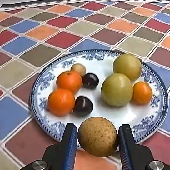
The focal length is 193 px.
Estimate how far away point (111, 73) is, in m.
0.35
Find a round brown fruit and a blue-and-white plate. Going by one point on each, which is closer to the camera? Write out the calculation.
Round brown fruit: at (97, 136), depth ≈ 11.2 cm
Blue-and-white plate: at (149, 123), depth ≈ 25.7 cm
Depths: 11.2 < 25.7
Closer to the camera: round brown fruit
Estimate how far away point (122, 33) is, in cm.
47.0
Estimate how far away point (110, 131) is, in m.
0.12
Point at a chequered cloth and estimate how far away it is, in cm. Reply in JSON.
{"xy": [49, 31], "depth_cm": 47.0}
